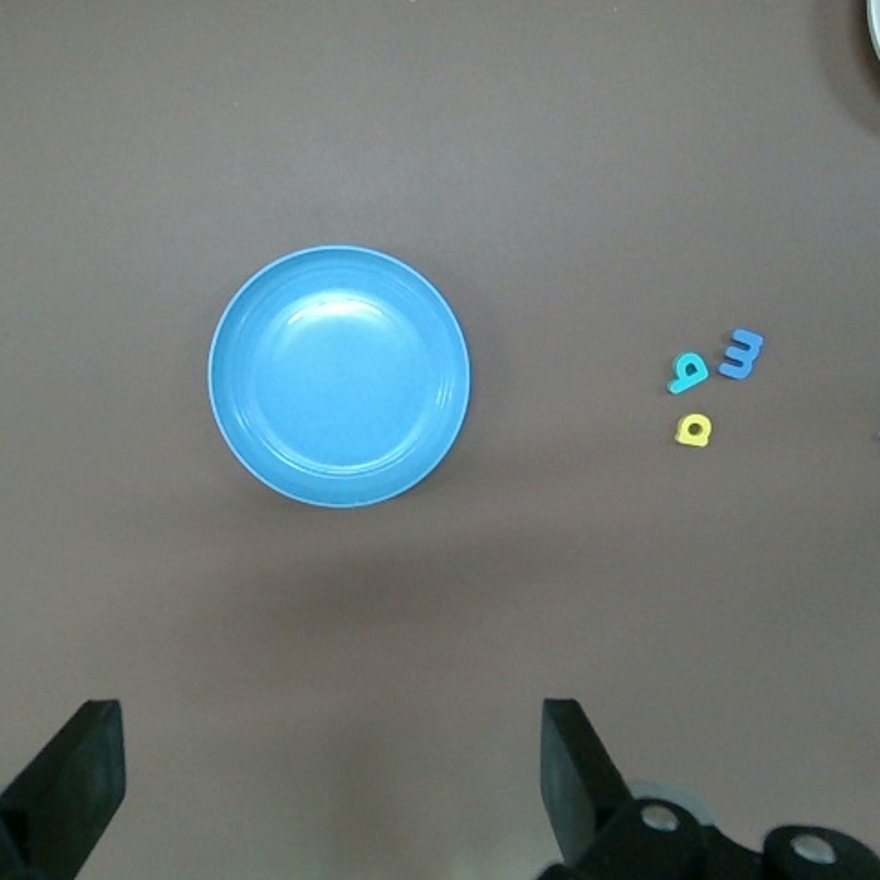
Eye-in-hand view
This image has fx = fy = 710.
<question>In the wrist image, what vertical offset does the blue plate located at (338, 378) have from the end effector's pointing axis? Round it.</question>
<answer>Up by 8 cm.</answer>
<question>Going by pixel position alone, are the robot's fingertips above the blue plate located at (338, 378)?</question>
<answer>No.</answer>
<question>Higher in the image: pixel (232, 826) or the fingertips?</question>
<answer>The fingertips.</answer>
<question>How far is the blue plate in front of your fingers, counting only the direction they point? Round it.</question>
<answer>39 cm.</answer>
